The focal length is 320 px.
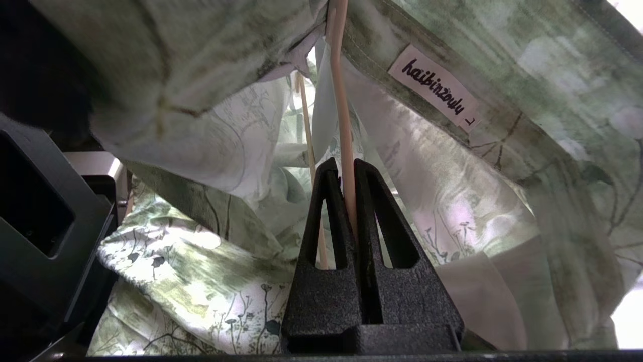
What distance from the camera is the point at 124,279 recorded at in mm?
367

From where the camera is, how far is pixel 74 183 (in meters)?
0.399

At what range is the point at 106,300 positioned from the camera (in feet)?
1.456

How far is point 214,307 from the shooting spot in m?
0.295

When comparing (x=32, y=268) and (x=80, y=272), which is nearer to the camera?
(x=32, y=268)

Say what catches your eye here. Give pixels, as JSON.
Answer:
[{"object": "hanger", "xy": [341, 110]}, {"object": "neck label", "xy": [435, 90]}]

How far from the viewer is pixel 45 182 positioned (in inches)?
14.04

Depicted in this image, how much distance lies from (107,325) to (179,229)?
0.378ft

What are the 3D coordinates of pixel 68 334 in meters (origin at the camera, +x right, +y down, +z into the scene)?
(-0.295, 0.174, 0.376)

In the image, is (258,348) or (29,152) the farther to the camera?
(29,152)

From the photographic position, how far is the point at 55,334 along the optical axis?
35.9cm

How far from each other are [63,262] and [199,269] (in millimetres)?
179

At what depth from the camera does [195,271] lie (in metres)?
0.332

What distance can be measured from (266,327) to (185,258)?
0.432ft

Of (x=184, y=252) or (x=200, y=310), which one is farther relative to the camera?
(x=184, y=252)

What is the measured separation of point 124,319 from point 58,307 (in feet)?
0.351

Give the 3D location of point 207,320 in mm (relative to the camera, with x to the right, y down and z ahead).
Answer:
(-99, 117, 279)

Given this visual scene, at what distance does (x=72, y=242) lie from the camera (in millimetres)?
392
